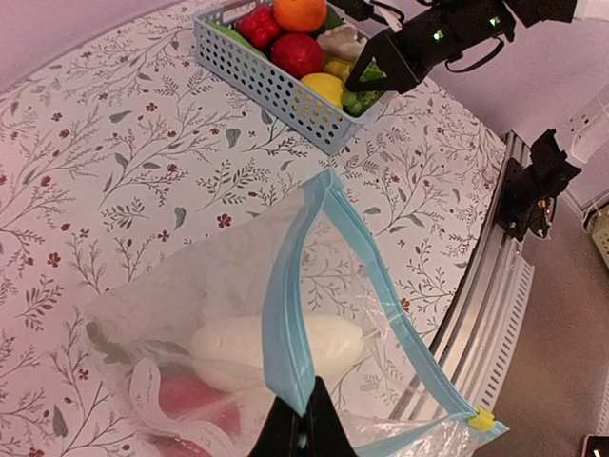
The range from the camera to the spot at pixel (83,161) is 13.0 in.
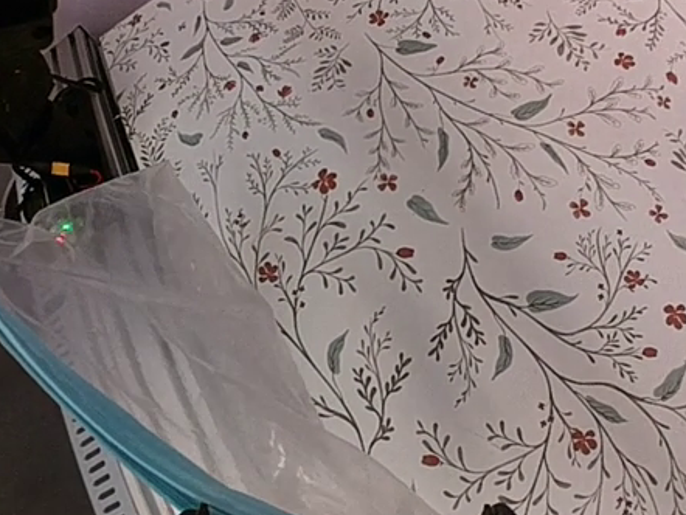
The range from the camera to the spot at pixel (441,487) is 11.3 in.
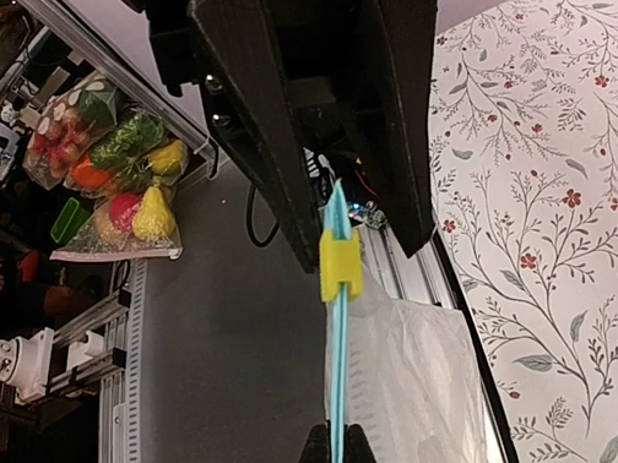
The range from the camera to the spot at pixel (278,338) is 18.2 in.
